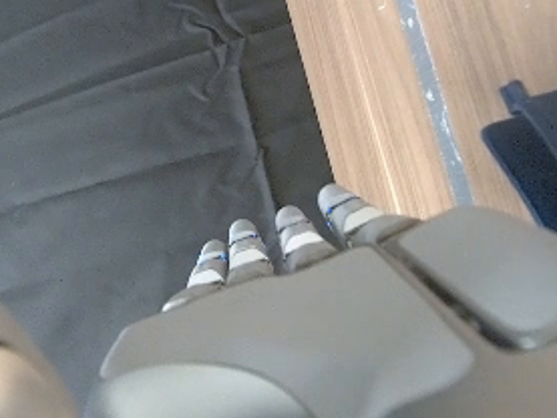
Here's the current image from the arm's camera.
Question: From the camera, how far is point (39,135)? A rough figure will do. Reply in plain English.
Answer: Approximately 47 cm.

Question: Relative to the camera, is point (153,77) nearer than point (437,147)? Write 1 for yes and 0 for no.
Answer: 0

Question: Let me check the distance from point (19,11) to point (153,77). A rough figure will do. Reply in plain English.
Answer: About 19 cm.

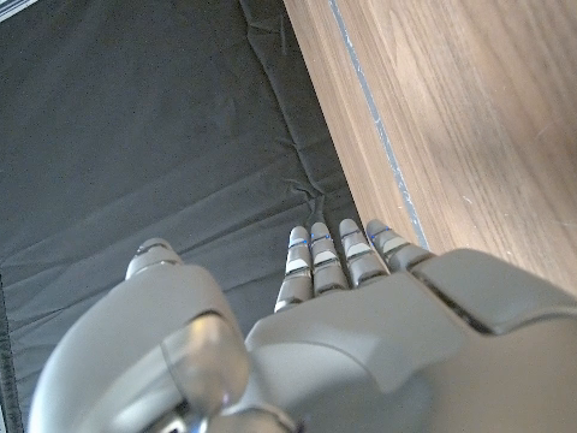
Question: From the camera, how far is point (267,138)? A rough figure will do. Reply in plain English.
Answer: Approximately 59 cm.

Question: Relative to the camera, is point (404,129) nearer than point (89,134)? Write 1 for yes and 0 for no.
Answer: 1

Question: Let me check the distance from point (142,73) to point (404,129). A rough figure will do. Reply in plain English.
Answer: About 65 cm.

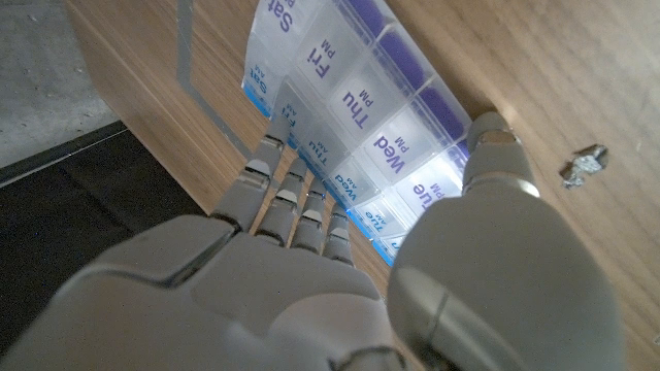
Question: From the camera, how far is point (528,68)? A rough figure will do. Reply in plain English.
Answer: Approximately 10 cm.

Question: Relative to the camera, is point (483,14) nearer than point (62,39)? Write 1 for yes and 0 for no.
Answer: 1

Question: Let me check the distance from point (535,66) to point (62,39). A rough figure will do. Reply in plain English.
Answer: About 56 cm.

